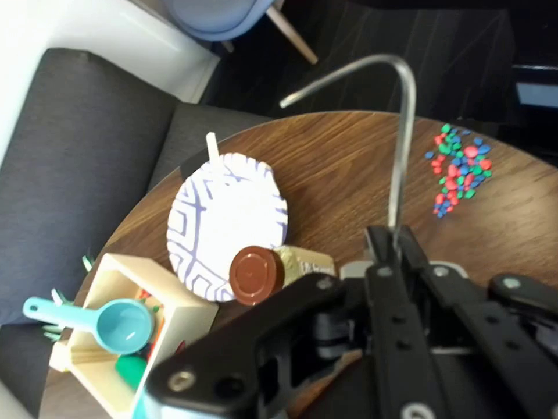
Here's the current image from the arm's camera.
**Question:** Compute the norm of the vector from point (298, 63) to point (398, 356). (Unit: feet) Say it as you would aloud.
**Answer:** Six feet

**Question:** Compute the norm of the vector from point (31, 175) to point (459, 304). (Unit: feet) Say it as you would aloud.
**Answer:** Five feet

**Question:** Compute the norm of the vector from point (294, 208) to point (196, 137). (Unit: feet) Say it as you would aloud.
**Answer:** Four feet

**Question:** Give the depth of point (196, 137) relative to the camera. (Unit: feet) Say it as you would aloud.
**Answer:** Five feet

